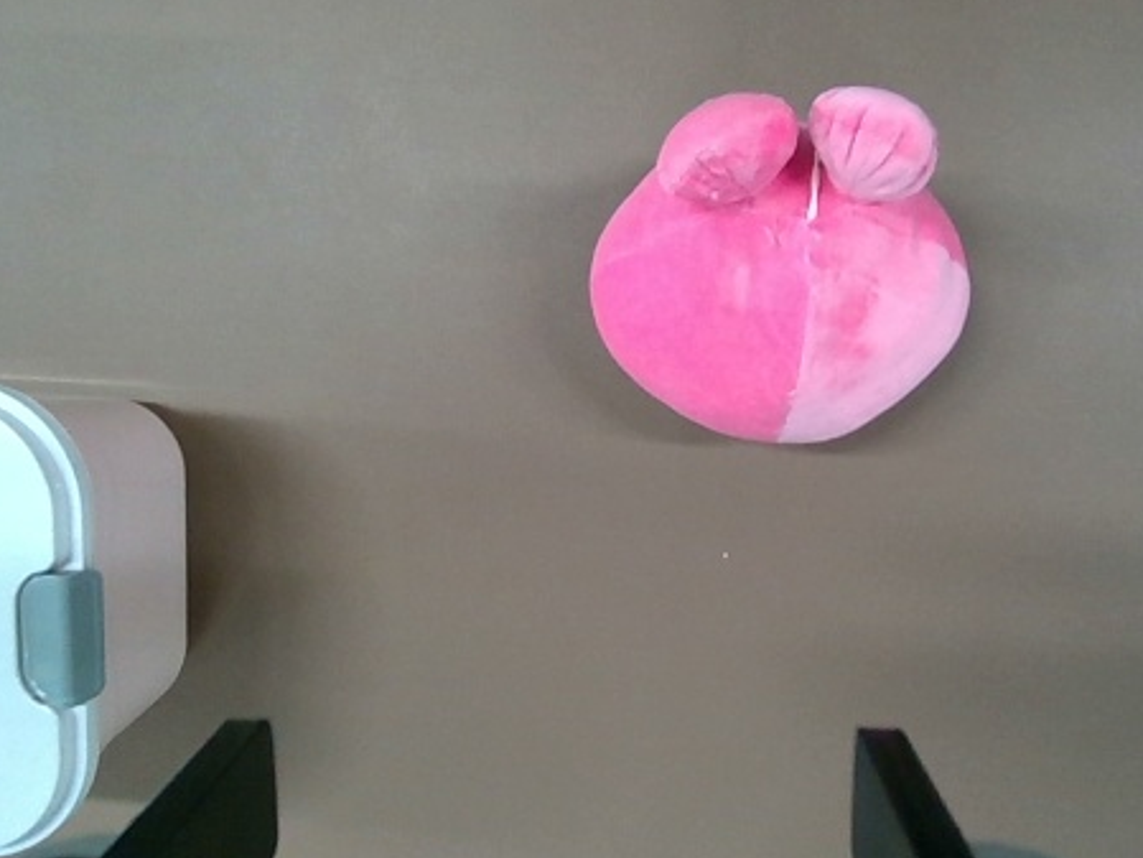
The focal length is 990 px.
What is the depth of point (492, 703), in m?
0.610
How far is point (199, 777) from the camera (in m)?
0.147
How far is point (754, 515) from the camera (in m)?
0.583
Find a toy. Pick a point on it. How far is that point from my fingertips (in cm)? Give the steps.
Where the fingertips would meet: at (575, 752), depth ≈ 16.4 cm
Toy: at (777, 281), depth ≈ 43.0 cm
Ahead = object depth - fingertip depth = 43.0 - 16.4 = 26.6 cm
Right of the fingertips ≈ 7.0 cm
Down from the fingertips ≈ -10.9 cm
Straight-line distance = √(ahead² + right² + down²) = √(26.6² + 7.0² + (-10.9)²) = 29.6 cm
